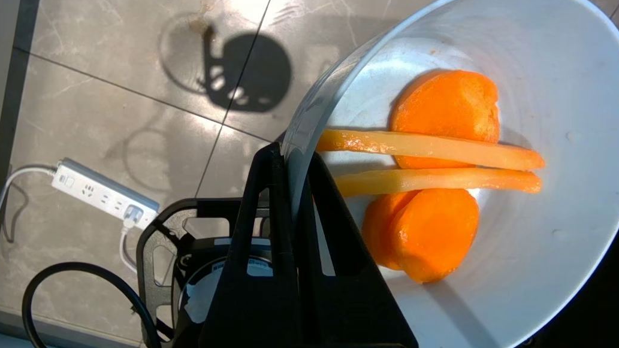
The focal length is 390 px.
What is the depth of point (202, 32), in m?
0.70
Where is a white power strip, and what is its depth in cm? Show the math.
Location: (78, 181)
Endpoints: (98, 208), (111, 180)
Size in pixels = √((111 - 98)² + (208 - 180)²) = 31 px
Physical size ≈ 6.2 cm
Depth = focal length · physical size / size in pixels = 390 · 6.2 / 31 = 78.0 cm
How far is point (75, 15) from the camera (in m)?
0.68
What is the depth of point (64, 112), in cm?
74.2
